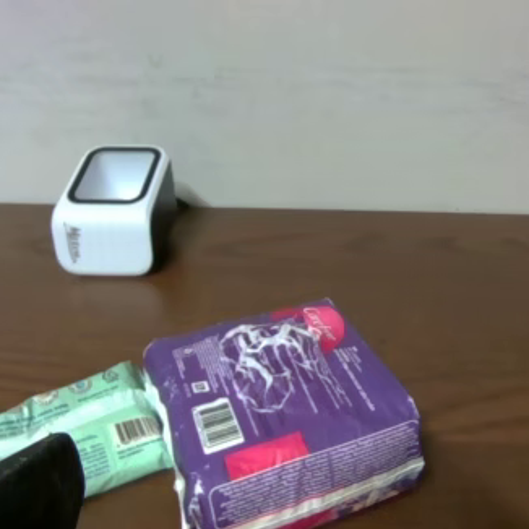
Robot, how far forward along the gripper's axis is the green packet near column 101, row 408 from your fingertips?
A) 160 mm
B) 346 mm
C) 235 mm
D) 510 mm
A) 160 mm
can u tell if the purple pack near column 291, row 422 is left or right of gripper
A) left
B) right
A) left
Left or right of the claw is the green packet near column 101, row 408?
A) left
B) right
A) left
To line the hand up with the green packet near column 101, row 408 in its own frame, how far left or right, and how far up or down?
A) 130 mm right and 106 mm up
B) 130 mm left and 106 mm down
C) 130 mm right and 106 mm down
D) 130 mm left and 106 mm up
B) 130 mm left and 106 mm down
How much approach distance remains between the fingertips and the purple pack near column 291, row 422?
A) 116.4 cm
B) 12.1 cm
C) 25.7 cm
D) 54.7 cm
B) 12.1 cm
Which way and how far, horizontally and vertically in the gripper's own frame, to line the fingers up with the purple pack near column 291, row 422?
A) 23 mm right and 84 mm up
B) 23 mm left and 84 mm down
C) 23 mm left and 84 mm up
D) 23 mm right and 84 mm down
B) 23 mm left and 84 mm down
